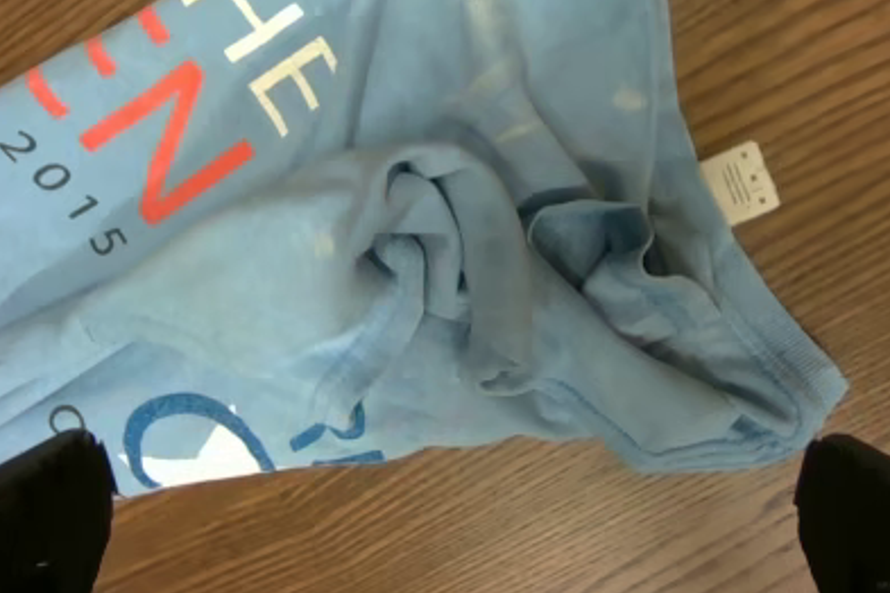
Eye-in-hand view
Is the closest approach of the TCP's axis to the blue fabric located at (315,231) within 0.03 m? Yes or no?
No
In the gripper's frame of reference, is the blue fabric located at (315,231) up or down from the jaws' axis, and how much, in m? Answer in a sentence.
The up/down offset of the blue fabric located at (315,231) from the tool axis, in the gripper's frame, is 0.039 m down.
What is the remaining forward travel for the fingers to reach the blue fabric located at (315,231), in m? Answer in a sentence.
Counting only the direction the gripper points, the blue fabric located at (315,231) is ahead of the jaw tips by 0.145 m.
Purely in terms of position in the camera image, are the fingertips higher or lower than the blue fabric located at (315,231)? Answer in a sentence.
In the camera image, the fingertips appear lower than the blue fabric located at (315,231).
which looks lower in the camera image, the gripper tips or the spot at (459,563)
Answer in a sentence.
The spot at (459,563) is lower in the camera image.
